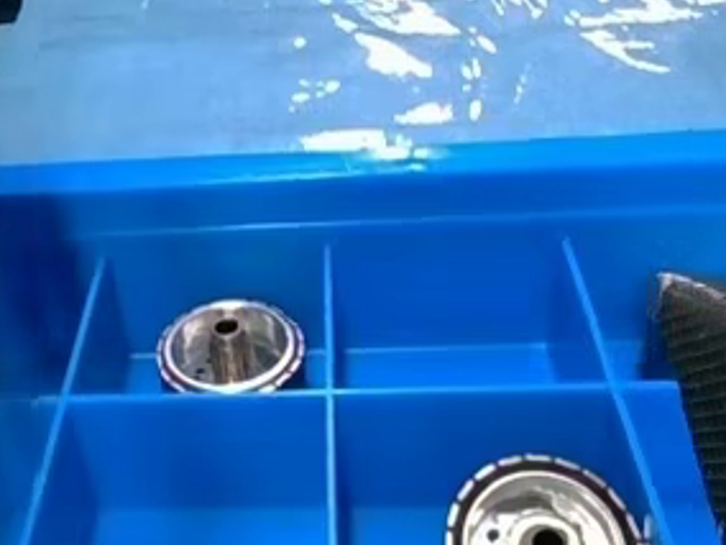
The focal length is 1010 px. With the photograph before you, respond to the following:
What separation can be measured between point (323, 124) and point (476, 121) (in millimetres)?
54

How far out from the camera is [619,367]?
0.244 metres

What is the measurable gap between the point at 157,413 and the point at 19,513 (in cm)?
4.5

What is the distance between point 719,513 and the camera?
3.98 inches

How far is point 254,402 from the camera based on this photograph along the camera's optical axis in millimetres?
202

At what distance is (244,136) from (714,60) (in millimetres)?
179

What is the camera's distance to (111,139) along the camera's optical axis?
35.2 cm

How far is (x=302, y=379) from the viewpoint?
0.232 meters

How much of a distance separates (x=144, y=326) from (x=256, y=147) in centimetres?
12.2

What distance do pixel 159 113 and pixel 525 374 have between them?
0.606ft

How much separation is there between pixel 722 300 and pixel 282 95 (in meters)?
0.295

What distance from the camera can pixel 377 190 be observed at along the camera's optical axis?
231 mm

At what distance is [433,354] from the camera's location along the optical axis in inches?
9.89

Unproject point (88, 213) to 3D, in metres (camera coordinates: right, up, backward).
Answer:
(-0.064, 0.013, -0.228)

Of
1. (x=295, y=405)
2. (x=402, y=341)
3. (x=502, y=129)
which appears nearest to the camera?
(x=295, y=405)

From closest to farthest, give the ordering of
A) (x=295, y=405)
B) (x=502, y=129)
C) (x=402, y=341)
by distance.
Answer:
(x=295, y=405)
(x=402, y=341)
(x=502, y=129)

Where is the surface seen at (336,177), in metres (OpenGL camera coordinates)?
(-0.007, 0.021, -0.229)

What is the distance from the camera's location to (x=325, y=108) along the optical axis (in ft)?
1.221

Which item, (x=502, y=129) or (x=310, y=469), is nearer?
(x=310, y=469)

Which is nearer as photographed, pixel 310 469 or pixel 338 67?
pixel 310 469

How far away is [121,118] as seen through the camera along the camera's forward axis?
1.199 feet

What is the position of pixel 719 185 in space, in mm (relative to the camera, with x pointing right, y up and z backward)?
(76, 19, -234)
